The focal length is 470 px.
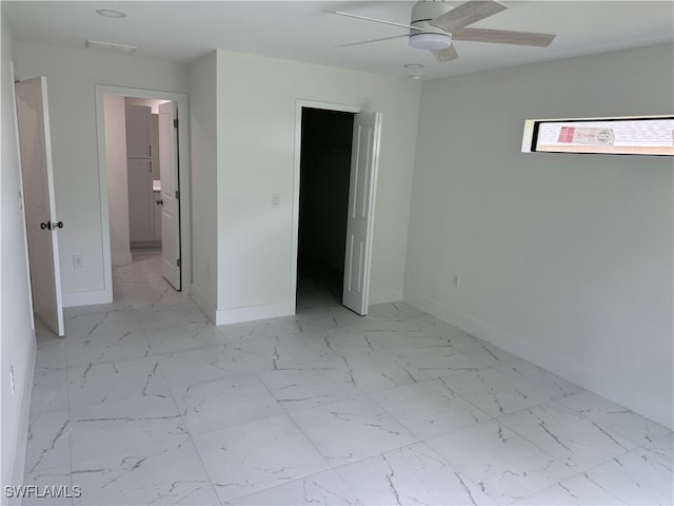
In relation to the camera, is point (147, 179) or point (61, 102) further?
point (147, 179)

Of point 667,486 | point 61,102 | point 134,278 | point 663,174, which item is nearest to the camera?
point 667,486

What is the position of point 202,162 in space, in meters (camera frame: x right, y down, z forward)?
(-1.24, -0.83, 4.38)

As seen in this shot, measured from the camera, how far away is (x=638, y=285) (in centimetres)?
313

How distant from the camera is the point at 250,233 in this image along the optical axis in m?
4.29

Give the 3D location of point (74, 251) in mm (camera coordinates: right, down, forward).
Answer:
(-2506, -15, 4504)

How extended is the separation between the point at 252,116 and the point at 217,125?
1.04 feet

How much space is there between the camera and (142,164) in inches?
267

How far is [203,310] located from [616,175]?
3.66m

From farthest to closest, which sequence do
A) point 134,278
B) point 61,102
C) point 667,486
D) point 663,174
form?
point 134,278
point 61,102
point 663,174
point 667,486

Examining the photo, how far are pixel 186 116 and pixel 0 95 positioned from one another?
234cm

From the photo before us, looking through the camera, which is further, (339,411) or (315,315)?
(315,315)

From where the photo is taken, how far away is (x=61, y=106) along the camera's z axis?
13.9ft

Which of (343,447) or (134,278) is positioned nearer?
(343,447)

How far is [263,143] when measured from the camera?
13.7ft

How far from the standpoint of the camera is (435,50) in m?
2.50

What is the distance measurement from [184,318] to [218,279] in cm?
56

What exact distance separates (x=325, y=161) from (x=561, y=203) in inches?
145

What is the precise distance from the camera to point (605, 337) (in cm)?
334

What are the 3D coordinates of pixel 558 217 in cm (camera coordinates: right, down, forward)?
(169, -27, 359)

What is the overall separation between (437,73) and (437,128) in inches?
21.5

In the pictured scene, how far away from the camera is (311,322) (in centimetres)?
452

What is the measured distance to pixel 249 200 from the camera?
421 centimetres
